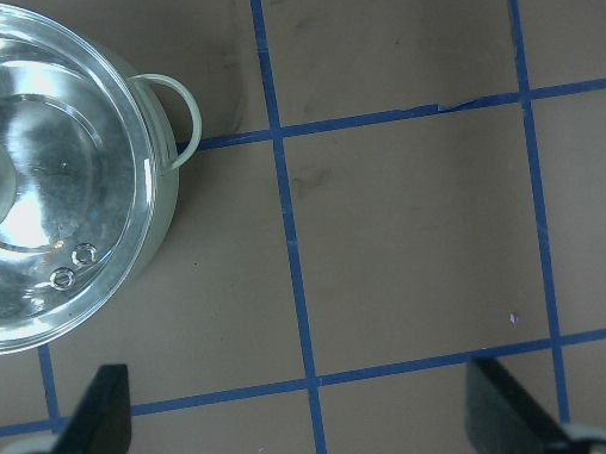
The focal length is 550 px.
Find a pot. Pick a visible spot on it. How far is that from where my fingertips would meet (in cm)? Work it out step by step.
Where the fingertips would meet: pixel (293, 371), depth ≈ 16.0 cm
Pot: pixel (25, 161), depth ≈ 42.9 cm
Ahead = object depth − fingertip depth = 42.9 − 16.0 = 26.9 cm
Right of the fingertips ≈ -19.1 cm
Down from the fingertips ≈ -6.2 cm
Straight-line distance = √(ahead² + right² + down²) = √(26.9² + (-19.1)² + (-6.2)²) = 33.6 cm
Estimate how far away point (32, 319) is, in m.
0.387
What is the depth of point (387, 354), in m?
0.521
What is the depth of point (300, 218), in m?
0.513
